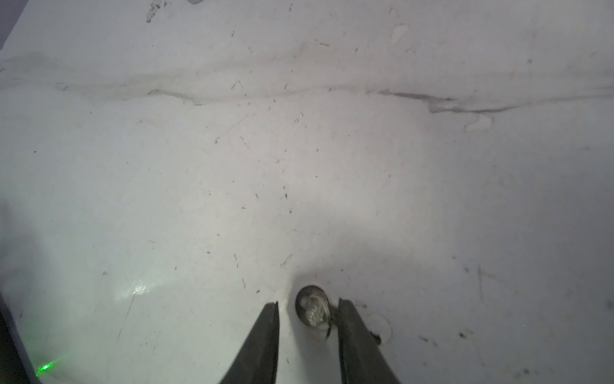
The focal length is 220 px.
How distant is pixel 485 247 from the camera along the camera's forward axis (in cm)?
8.9

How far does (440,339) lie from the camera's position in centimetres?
9.1

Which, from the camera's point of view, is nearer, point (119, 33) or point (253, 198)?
point (253, 198)

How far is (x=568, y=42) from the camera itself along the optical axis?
0.089 metres

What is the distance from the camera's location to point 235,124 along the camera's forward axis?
0.128 metres

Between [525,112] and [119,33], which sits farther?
[119,33]

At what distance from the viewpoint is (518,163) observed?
0.292ft

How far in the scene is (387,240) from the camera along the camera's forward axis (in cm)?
10.0

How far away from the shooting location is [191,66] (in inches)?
5.64

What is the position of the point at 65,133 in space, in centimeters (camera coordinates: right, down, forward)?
(-18.9, -4.3, 17.3)

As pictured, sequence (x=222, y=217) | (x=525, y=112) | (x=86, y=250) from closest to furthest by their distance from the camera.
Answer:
(x=525, y=112) → (x=222, y=217) → (x=86, y=250)

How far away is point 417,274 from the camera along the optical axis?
95 mm

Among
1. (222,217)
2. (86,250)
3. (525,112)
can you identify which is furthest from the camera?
(86,250)

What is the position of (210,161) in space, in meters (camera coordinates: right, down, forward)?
(-0.056, -0.017, 0.130)

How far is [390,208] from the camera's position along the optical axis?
101 millimetres

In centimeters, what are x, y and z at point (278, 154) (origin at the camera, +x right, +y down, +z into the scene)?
(-1.5, -1.9, 11.8)

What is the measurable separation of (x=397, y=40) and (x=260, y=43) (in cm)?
7.7

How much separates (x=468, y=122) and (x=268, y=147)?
0.094 metres

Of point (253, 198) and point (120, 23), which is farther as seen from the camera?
point (120, 23)

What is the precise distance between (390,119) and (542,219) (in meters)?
0.068

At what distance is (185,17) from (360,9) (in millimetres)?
120

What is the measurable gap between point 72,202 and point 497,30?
10.64 inches

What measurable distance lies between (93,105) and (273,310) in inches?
7.80
